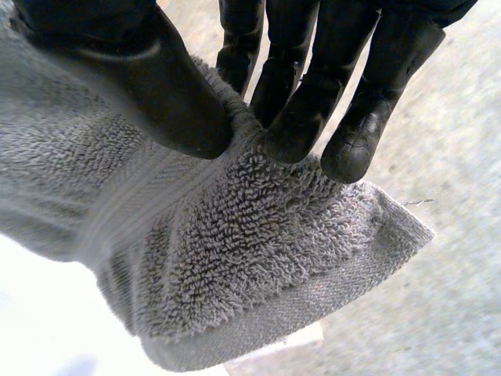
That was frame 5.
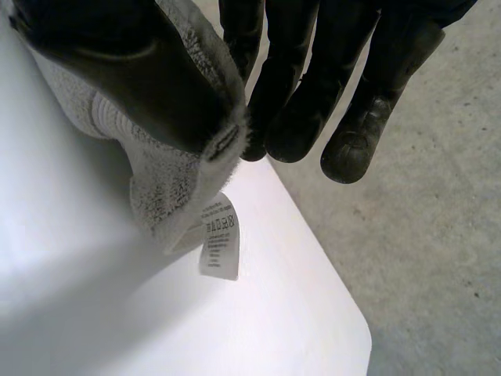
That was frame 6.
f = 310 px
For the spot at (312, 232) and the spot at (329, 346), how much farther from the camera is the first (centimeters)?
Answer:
19.7
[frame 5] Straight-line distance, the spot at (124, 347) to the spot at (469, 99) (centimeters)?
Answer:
81.1
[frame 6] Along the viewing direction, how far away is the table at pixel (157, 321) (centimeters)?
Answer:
29.0
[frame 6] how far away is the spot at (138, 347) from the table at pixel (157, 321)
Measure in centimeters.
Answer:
2.9
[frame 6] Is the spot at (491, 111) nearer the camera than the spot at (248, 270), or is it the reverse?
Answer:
spot at (248, 270)
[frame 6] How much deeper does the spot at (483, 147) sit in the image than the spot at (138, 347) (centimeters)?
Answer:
26.1
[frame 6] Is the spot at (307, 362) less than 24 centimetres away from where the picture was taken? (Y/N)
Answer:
N
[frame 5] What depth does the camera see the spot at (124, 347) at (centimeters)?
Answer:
57.6
